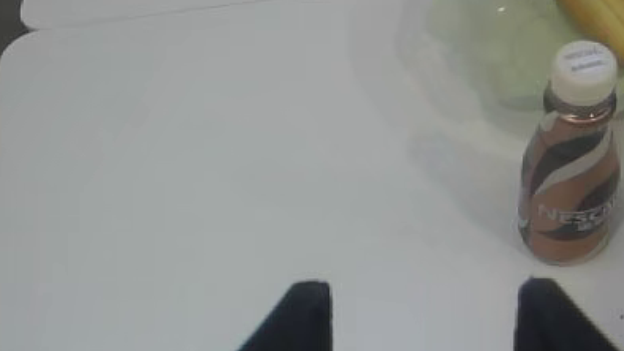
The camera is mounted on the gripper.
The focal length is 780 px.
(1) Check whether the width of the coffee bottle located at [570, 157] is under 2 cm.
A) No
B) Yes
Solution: A
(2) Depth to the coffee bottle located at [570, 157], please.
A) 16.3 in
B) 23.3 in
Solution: A
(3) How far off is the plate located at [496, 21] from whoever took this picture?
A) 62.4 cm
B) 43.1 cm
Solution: A
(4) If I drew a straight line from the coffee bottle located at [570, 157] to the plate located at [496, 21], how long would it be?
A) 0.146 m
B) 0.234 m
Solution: B
